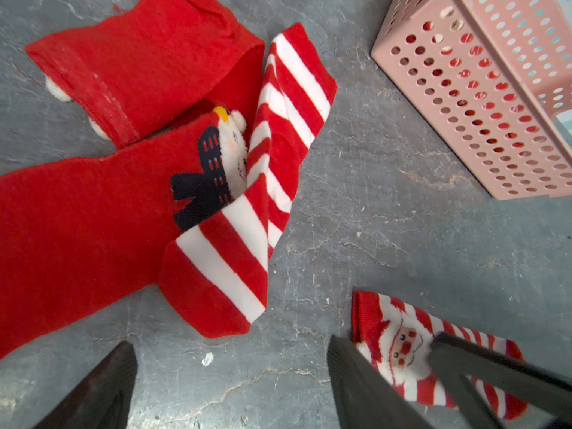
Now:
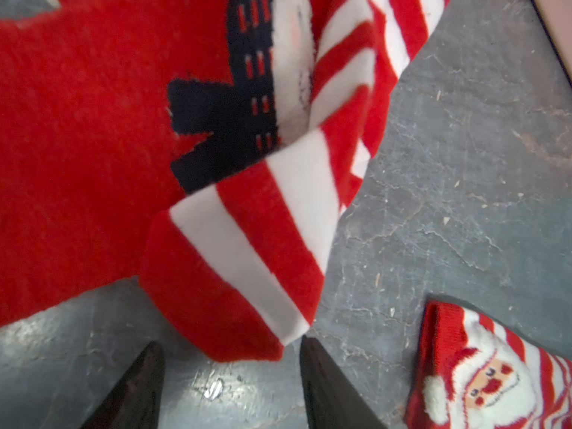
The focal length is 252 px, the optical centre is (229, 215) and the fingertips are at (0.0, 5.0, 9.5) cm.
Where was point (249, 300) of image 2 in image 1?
[224, 292]
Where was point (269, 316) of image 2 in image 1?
[237, 302]
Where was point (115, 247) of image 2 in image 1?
[143, 267]
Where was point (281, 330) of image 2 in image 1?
[247, 312]
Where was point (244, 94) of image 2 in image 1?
[209, 177]
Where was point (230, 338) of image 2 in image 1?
[214, 320]
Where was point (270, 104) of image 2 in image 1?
[224, 180]
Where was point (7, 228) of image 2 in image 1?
[84, 260]
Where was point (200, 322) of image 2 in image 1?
[195, 309]
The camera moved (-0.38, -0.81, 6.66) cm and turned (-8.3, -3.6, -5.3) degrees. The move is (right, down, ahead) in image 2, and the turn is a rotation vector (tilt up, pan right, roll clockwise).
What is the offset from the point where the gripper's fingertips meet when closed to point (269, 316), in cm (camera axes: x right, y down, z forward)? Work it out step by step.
In image 1: (237, 302)
Lens distortion: small
Without the rotation = (237, 302) rotated by (8.3, 3.6, 5.3) degrees = (246, 264)
Disparity in y = 264 - 316 = -52 px
Pixels from centre = 264 - 215 = 49 px
Depth = (focal length * move down - pixels from centre * move ahead) / disparity = (252 * (-0.81) - 49 * 6.66) / (-52) = (-204.12 - 326.34) / (-52) = -530.46 / (-52) = 10.2 cm
Right of the camera ~ 1.6 cm
Down from the camera ~ 3.8 cm
From the fingertips = (right, down, depth) - fingertips = (1.6, 3.8, 10.2) - (0.0, 5.0, 9.5) = (1.6, -1.2, 0.7) cm
Would the fingertips close on that exact spot? maybe
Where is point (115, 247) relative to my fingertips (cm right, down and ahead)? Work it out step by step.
In image 1: (143, 267)
Lens distortion: small
Without the rotation = (143, 267) rotated by (8.3, 3.6, 5.3) degrees = (159, 222)
Disparity in x = 159 - 115 = 44 px
Pixels from centre = 159 - 229 = -70 px
Depth = (focal length * move right - pixels from centre * move ahead) / disparity = (252 * (-0.38) - (-70) * 6.66) / 44 = (-95.76 - (-466.2)) / 44 = 370.44 / 44 = 8.4 cm
Right of the camera = (x - centre x) * depth / focal length = (115 - 229) * 8.4 / 252 = -3.8 cm
Down from the camera = (y - centre y) * depth / focal length = (247 - 215) * 8.4 / 252 = 1.1 cm
From the fingertips = (right, down, depth) - fingertips = (-3.8, 1.1, 8.4) - (0.0, 5.0, 9.5) = (-3.8, -3.9, -1.1) cm
Would the fingertips close on that exact spot? no
